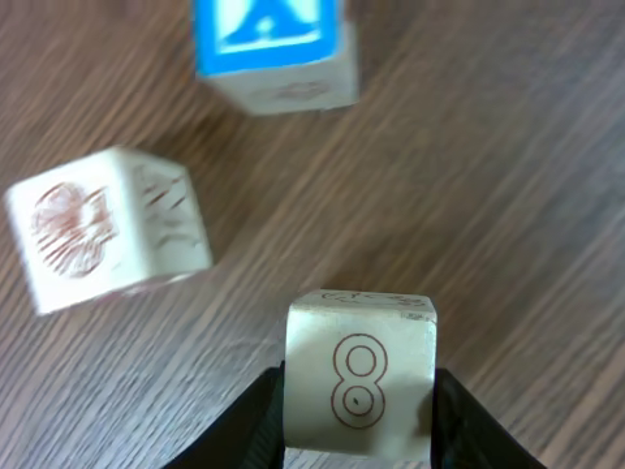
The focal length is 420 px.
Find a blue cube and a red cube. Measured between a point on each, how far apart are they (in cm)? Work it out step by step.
Blue cube: at (277, 46), depth ~ 8.6 cm
Red cube: at (108, 228), depth ~ 9.0 cm
Gap in the image plane ~ 5.3 cm
Depth gap = 9.0 - 8.6 = 0.4 cm
Total distance = sqrt(gap in the image plane**2 + depth gap**2) = sqrt(5.3**2 + 0.4**2) = 5.3 cm
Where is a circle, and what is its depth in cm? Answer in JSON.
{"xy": [360, 403], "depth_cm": 8.4}
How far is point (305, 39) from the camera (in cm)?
8.5
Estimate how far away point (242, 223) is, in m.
0.118
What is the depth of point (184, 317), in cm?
12.0
